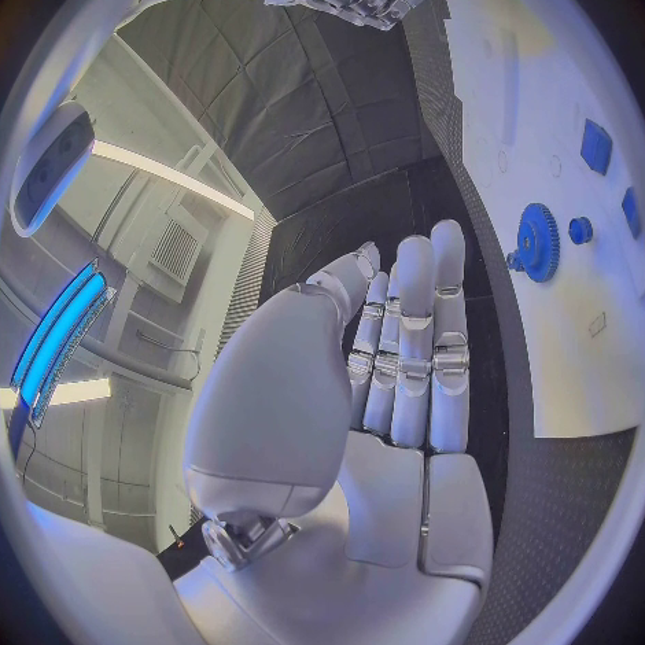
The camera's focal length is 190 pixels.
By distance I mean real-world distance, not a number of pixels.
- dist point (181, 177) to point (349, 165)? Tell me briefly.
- I'd say 4.3 feet.
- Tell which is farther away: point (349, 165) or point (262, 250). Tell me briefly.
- I think point (262, 250).
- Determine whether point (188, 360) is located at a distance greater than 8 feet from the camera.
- no
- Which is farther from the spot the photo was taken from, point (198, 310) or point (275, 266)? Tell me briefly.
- The more distant is point (198, 310).
